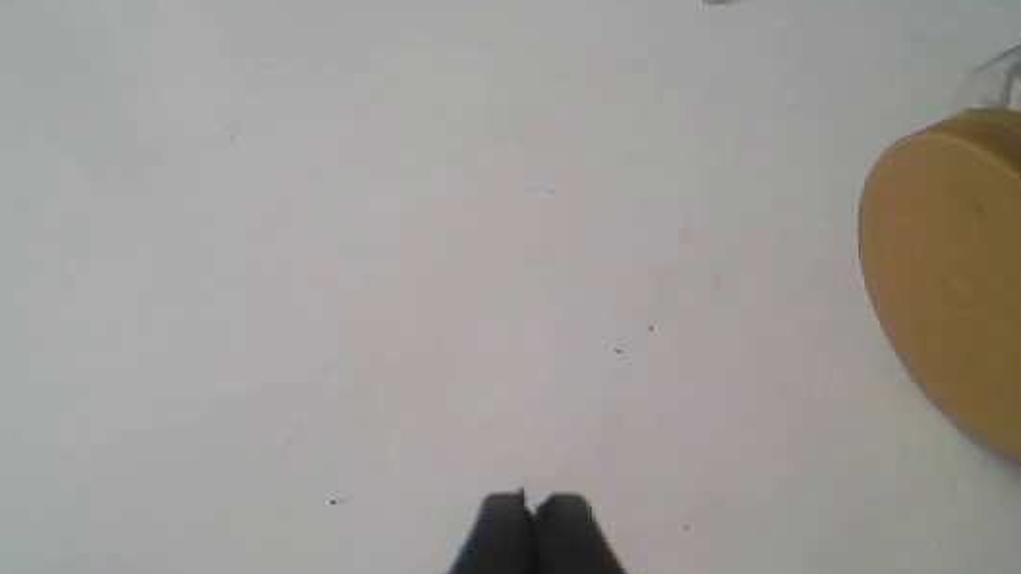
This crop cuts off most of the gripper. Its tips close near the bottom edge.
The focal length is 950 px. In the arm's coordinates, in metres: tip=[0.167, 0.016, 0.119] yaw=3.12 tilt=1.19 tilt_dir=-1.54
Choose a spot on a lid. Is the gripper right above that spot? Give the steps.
Lid: at (998, 227)
Spot straight below the gripper: below the picture
Offset right in the picture ≈ 0.106 m
Offset up in the picture ≈ 0.113 m
Picture right, in the arm's axes = (cos(yaw), sin(yaw)) = (cos(3.12), sin(3.12)) = (-1.000, 0.022)
Picture up, in the arm's axes = (-sin(yaw), cos(yaw)) = (-0.022, -1.000)
Move = offset right × picture right + offset up × picture up = 0.106 × (-1.000, 0.022) + 0.113 × (-0.022, -1.000) = (-0.108, -0.111) m
Goal = tip + move = (0.167, 0.016) + (-0.108, -0.111) = (0.059, -0.095) m
Distance to move = √((-0.108)² + (-0.111)²) = 0.155 m
Lined up (within 0.02 m)? 0.155 ≥ 0.02, so no
